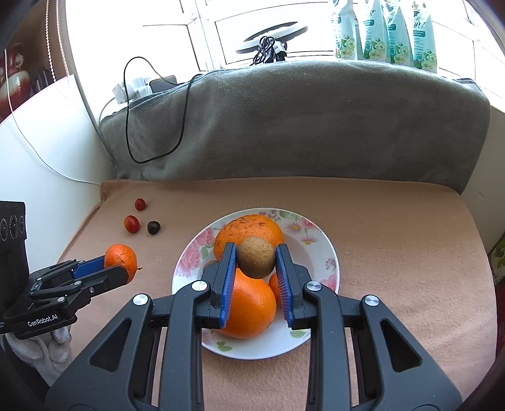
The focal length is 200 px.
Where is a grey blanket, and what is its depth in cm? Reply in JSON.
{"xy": [316, 119], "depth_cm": 23.1}
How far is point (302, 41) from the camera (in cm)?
70.5
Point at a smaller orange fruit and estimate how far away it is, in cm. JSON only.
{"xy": [118, 254], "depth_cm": 14.2}
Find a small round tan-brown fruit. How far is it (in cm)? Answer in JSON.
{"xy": [255, 251], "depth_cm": 11.2}
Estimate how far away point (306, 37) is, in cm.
68.5
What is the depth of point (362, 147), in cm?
23.9
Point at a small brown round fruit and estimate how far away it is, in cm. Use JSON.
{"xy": [132, 224], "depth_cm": 31.3}
